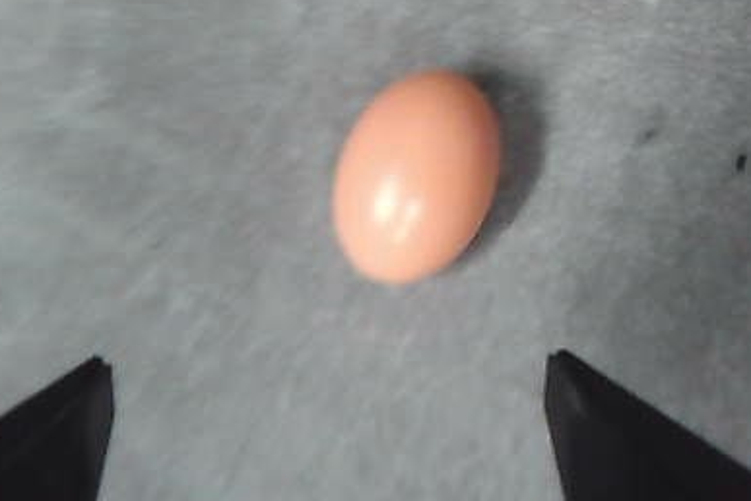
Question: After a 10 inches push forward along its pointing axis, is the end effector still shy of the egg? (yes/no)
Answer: no

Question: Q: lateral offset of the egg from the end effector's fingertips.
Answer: Approximately 0.9 inches right.

